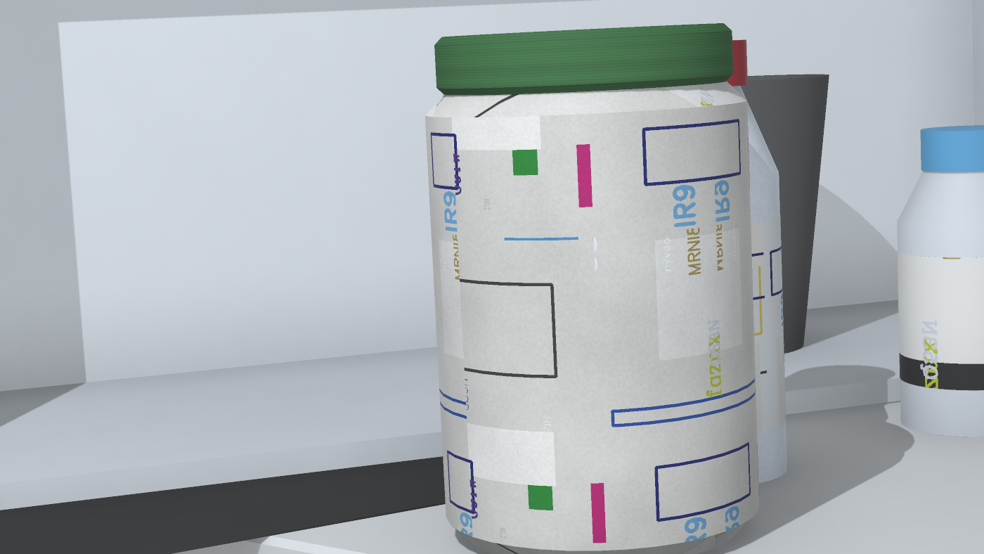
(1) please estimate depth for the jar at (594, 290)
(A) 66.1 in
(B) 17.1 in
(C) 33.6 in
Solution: (B)
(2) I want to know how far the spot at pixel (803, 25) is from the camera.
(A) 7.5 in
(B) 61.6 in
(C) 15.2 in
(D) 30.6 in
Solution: (D)
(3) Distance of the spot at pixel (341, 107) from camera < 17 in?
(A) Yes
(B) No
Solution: (B)
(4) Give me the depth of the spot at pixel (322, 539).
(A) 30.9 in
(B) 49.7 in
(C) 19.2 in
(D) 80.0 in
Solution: (C)
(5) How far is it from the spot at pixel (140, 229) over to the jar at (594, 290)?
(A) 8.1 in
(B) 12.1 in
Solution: (B)
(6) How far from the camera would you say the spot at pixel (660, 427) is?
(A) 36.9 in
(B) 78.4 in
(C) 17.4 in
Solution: (C)
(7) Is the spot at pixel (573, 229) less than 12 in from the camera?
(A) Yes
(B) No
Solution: (B)
